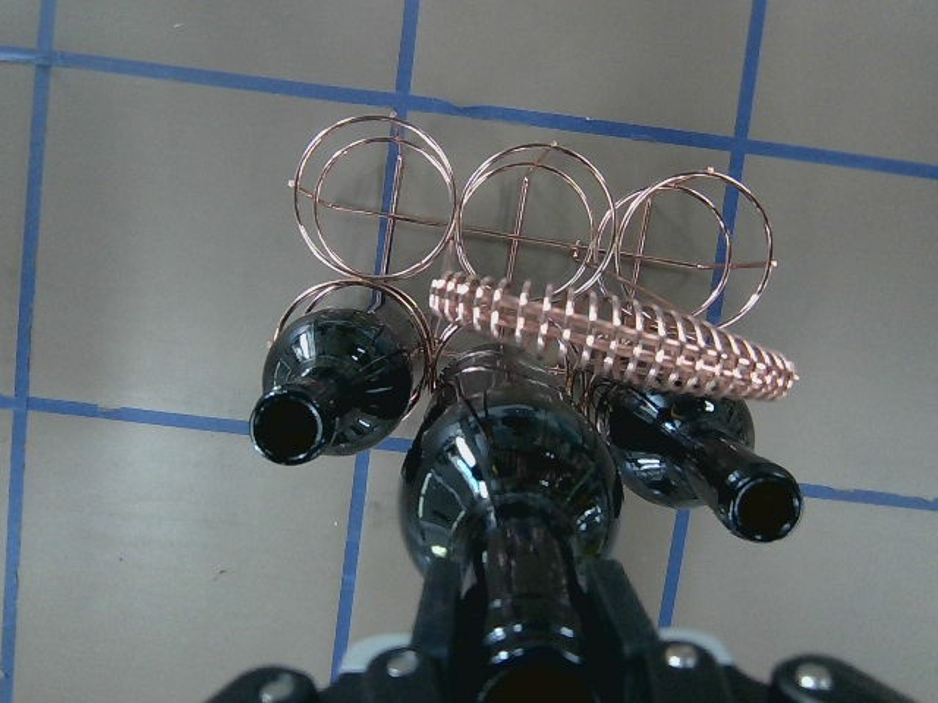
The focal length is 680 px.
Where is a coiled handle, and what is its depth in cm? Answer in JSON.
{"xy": [616, 330], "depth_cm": 15.7}
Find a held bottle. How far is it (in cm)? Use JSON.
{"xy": [513, 475], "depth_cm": 19.2}
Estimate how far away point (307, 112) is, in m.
0.462
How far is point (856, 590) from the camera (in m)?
0.510
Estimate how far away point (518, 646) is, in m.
0.119
